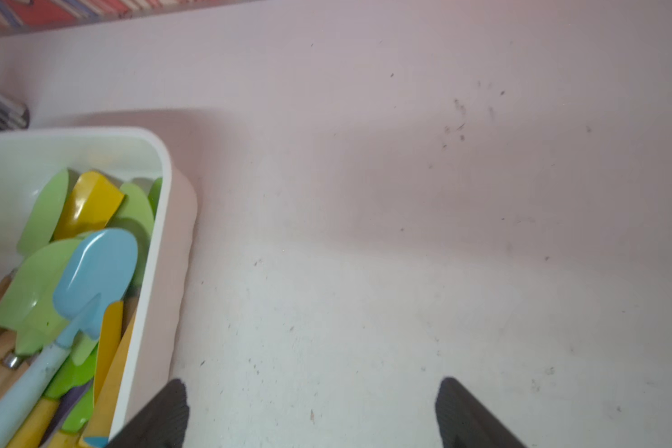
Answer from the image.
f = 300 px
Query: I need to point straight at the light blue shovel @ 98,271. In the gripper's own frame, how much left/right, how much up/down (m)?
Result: 0.201 m to the left; 0.076 m down
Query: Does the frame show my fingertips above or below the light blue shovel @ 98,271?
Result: below
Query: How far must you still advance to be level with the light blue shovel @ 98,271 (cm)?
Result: 16.9 cm
